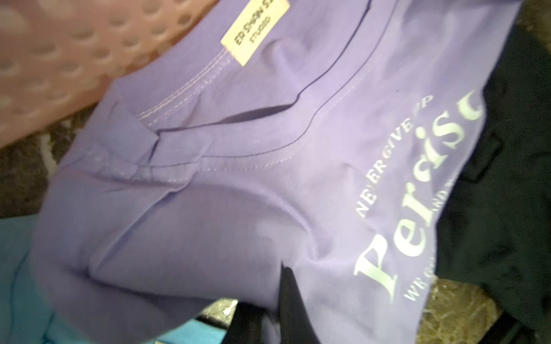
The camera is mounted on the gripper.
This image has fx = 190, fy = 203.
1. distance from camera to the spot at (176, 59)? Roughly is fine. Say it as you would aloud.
Nine centimetres
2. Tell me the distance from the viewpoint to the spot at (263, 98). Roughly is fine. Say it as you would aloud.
Ten centimetres
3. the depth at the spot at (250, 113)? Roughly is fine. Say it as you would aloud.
Ten centimetres
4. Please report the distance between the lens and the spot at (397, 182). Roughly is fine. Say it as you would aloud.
Fourteen centimetres
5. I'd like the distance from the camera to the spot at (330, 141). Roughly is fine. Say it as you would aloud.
Twelve centimetres
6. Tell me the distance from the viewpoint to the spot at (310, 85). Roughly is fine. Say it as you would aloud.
Eleven centimetres
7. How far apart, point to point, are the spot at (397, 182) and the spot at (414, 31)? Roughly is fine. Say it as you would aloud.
Ten centimetres
